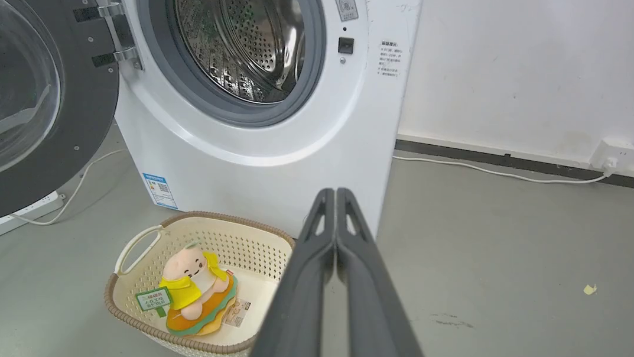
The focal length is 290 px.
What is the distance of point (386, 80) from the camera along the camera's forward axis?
421mm

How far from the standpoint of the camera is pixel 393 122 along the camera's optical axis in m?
0.456

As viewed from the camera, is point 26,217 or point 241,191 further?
point 26,217

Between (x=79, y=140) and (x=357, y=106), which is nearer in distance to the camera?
(x=357, y=106)

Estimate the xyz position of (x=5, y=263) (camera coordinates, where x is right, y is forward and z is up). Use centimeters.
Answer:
(-77.1, 70.1, -21.0)

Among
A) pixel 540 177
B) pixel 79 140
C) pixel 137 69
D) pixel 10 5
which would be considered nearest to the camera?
pixel 10 5

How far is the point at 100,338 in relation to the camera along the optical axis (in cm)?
56.0

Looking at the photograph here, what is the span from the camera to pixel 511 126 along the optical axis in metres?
0.912

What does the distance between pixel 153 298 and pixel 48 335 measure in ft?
0.969

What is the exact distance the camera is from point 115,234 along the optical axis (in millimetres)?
775

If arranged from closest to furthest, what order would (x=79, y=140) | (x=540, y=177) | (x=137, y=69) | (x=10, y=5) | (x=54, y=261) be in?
(x=10, y=5) → (x=79, y=140) → (x=137, y=69) → (x=54, y=261) → (x=540, y=177)

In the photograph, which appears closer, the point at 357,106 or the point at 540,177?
the point at 357,106

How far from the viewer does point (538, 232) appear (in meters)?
0.767

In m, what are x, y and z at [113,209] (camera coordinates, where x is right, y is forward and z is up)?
(-0.593, 0.853, -0.091)

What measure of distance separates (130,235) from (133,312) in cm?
31.7

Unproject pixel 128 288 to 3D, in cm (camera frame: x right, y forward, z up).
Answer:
(-33.7, 52.0, -19.6)

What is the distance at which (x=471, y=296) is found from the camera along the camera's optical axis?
2.057ft

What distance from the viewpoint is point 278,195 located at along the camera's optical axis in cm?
64.0

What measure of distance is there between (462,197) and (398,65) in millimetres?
630

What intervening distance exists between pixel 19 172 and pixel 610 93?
1.396m

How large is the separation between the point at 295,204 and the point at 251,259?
0.157 meters

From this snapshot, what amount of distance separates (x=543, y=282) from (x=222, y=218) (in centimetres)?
74.9

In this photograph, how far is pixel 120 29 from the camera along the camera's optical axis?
20.53 inches
